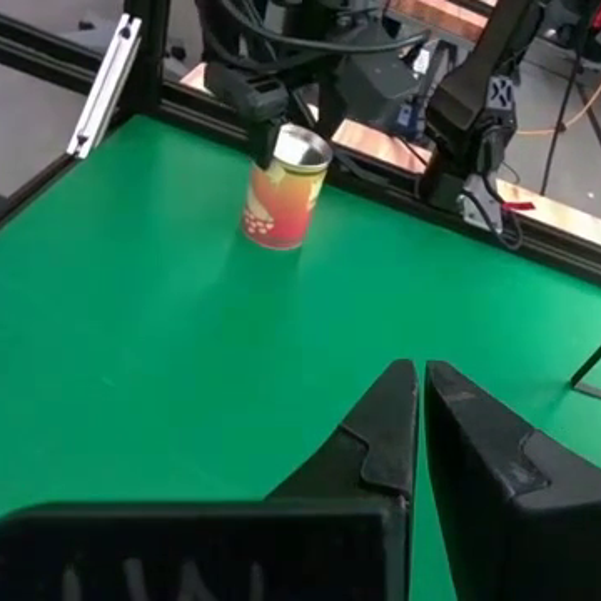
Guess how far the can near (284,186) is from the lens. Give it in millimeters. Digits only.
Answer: 473
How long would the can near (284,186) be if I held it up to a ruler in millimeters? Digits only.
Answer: 114
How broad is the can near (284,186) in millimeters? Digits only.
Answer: 61
